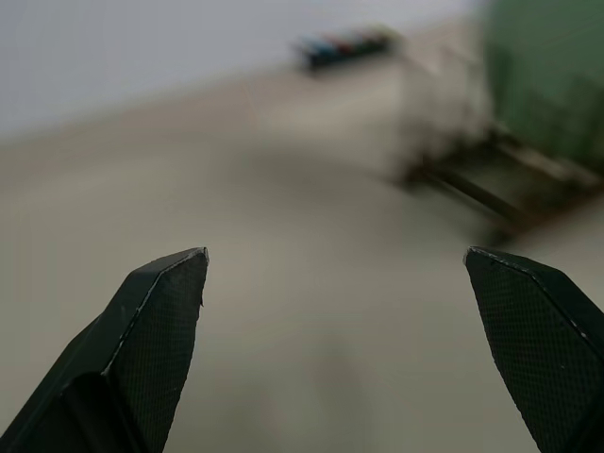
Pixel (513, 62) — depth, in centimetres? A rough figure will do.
Approximately 28 centimetres
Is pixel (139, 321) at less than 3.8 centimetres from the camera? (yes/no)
No
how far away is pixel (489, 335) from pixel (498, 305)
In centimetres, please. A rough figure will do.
Approximately 1 centimetre
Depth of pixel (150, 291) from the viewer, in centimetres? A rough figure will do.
Approximately 7 centimetres
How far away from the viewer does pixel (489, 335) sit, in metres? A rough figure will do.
Approximately 0.09 metres
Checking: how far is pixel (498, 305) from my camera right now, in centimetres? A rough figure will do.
Approximately 9 centimetres
